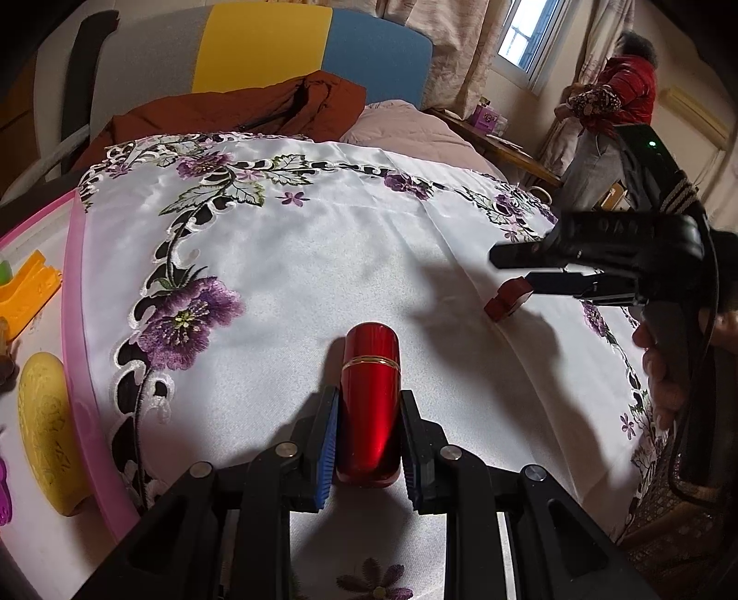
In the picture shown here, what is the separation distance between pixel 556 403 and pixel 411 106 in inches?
36.00

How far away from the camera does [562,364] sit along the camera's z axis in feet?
0.61

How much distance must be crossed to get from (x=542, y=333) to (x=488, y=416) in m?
0.11

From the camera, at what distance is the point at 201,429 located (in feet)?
0.31

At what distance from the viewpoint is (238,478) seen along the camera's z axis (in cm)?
6.5

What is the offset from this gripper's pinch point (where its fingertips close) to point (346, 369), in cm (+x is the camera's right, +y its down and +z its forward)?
(-0.8, -1.5, -1.5)

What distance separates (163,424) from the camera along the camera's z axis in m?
0.09

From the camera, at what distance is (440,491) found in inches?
2.52

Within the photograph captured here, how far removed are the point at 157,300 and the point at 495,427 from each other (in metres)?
0.20

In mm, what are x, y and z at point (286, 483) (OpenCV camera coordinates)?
(-21, 43, 65)

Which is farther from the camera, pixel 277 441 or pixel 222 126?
pixel 222 126

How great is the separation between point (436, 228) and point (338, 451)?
22.3 cm

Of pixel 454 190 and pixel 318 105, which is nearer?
pixel 454 190

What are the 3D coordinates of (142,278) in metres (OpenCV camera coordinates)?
(-0.136, -0.027, 0.131)

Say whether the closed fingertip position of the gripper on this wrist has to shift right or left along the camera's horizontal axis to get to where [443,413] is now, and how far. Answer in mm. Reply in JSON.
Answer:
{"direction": "right", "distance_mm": 39}

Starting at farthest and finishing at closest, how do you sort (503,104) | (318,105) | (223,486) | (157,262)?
(503,104), (318,105), (157,262), (223,486)

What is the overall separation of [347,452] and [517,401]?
4.50 inches

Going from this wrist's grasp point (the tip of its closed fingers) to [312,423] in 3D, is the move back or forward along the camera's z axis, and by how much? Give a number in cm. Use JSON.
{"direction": "back", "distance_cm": 4.0}

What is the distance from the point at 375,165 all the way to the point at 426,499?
1.160 feet

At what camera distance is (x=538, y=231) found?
0.37 m

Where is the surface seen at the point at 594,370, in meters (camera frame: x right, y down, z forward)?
(0.212, 0.045, 0.198)

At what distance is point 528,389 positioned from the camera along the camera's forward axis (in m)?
0.16

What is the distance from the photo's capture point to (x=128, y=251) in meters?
0.14

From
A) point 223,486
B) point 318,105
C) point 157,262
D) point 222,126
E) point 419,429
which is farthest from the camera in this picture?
point 318,105

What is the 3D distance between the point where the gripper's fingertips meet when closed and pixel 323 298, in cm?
6.0

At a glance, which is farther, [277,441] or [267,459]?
[277,441]

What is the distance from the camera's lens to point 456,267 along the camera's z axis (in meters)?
0.22
